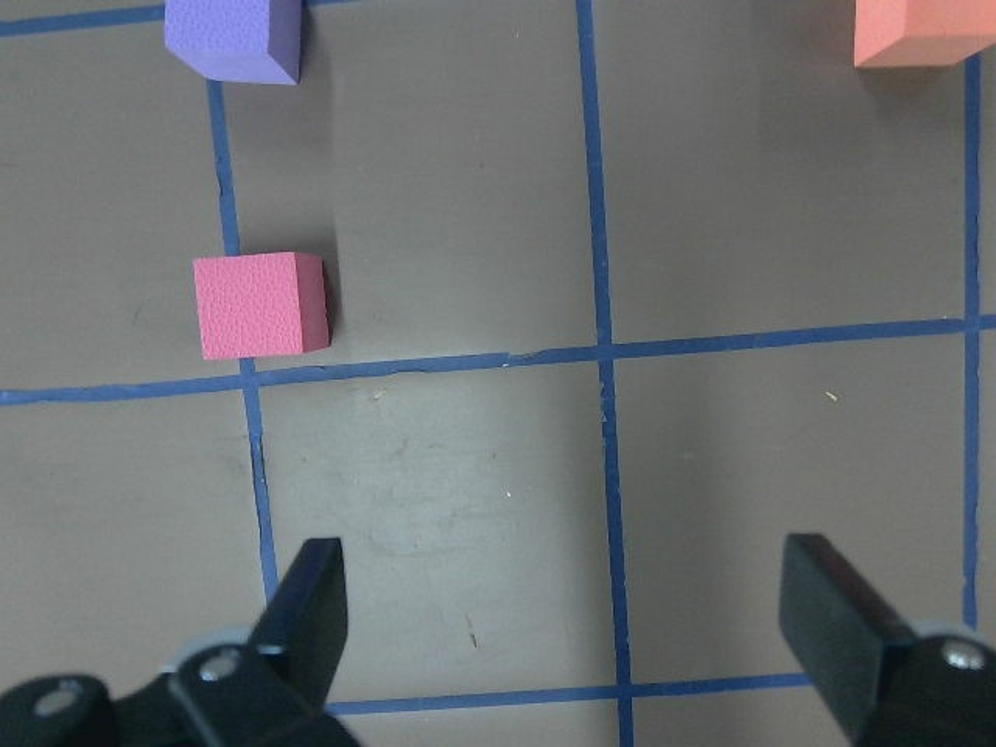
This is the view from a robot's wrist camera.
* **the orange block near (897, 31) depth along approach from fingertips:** 291 mm
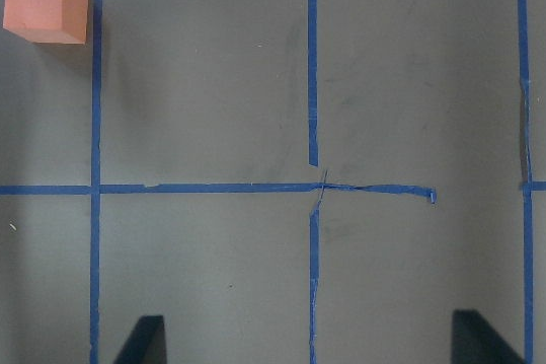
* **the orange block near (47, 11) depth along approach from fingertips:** 328 mm
